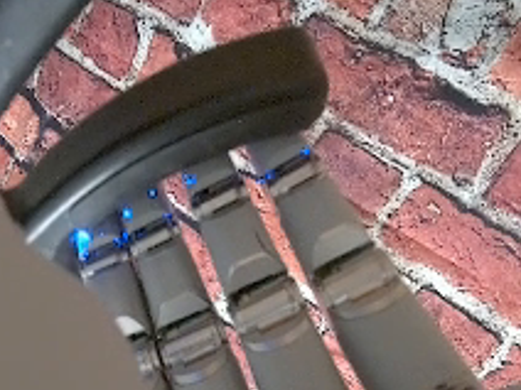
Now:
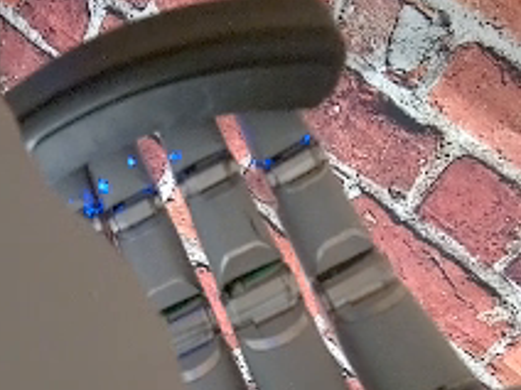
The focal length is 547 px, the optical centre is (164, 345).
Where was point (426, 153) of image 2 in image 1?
[492, 134]
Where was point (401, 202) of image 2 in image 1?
[468, 188]
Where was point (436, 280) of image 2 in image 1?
[512, 269]
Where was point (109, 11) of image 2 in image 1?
[156, 30]
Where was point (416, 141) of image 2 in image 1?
[479, 123]
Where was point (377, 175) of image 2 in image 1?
[438, 163]
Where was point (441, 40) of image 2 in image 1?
[500, 15]
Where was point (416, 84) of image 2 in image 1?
[475, 64]
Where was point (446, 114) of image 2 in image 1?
[510, 91]
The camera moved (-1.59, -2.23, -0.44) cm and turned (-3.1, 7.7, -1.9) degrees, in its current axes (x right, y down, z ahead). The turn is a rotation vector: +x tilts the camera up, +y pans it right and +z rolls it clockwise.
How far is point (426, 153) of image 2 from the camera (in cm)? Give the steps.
Same point in image 1: (492, 134)
Lens distortion: small, but non-square pixels can throw off triangulation
Estimated depth ≈ 47.2 cm
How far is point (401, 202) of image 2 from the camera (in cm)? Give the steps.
Same point in image 1: (468, 188)
Lens distortion: small, but non-square pixels can throw off triangulation
Estimated depth ≈ 49.0 cm
